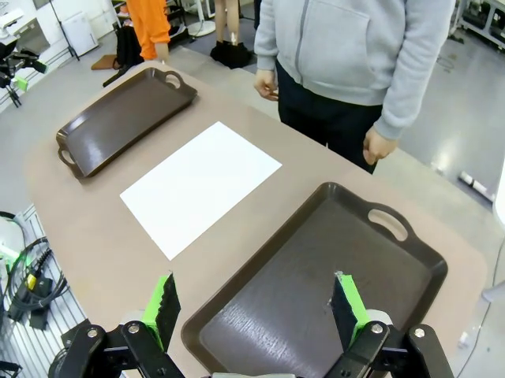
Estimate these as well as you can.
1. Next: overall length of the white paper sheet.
29.6 cm
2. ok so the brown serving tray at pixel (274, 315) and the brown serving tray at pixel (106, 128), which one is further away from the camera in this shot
the brown serving tray at pixel (106, 128)
